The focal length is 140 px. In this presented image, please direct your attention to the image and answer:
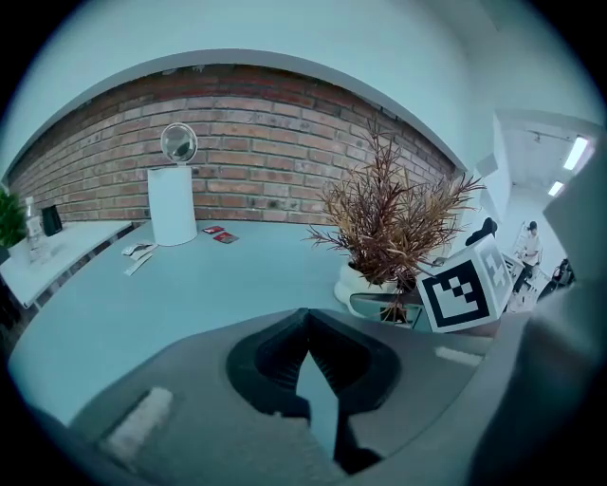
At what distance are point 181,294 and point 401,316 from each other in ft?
1.138

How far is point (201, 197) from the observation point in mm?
510

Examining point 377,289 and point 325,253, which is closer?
point 377,289

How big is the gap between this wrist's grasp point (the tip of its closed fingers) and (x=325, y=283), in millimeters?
203

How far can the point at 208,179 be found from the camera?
1.611ft

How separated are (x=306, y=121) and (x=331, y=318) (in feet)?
2.256

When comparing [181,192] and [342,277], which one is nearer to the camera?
[342,277]

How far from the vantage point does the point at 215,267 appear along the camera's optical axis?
0.290 meters

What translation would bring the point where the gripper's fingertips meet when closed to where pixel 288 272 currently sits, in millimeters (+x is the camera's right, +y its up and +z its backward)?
(-43, -20, -210)

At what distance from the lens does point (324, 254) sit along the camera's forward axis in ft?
1.392

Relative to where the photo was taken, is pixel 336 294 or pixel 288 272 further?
pixel 288 272

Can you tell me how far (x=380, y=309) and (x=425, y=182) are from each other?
3.618 feet

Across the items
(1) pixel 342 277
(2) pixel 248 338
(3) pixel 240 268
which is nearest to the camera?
(2) pixel 248 338

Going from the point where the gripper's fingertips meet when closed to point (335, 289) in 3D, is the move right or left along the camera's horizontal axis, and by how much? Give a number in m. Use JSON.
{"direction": "right", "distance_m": 0.052}

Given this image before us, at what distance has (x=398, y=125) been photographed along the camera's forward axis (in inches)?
23.03

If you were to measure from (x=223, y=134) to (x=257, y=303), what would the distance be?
0.610m

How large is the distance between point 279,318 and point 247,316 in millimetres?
149

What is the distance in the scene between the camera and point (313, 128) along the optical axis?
516mm

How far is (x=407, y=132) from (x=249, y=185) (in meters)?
0.930

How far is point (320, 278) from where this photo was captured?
1.041ft

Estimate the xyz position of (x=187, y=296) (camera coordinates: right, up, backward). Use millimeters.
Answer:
(-206, -98, -201)

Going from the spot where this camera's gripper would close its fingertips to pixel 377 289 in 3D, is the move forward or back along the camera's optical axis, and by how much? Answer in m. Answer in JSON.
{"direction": "forward", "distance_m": 0.091}

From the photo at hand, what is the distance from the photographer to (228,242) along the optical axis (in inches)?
15.83

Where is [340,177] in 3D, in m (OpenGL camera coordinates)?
(0.169, 0.304, -0.637)

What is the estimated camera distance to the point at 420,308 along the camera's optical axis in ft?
0.416

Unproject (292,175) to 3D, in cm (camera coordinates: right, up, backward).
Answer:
(-5.0, 28.2, -58.0)

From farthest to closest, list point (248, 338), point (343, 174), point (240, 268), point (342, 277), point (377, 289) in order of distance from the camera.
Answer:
point (343, 174) → point (240, 268) → point (342, 277) → point (377, 289) → point (248, 338)
